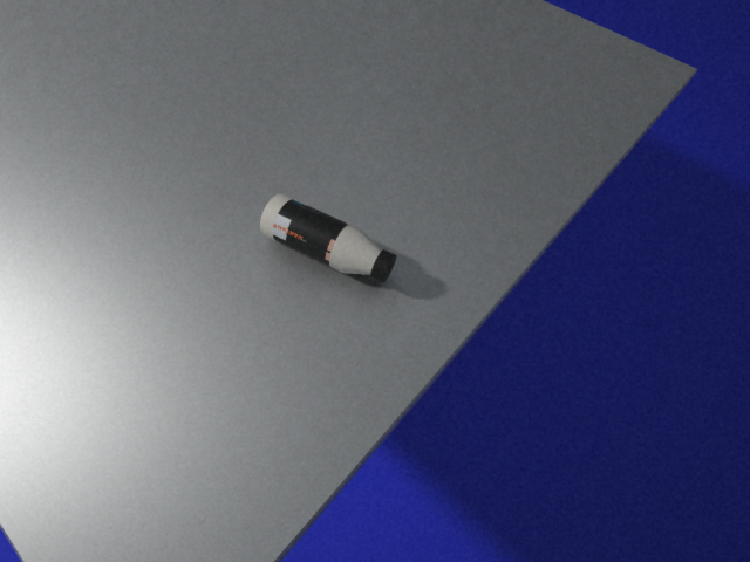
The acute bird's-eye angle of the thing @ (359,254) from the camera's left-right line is 28 degrees.
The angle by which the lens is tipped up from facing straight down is 32 degrees.
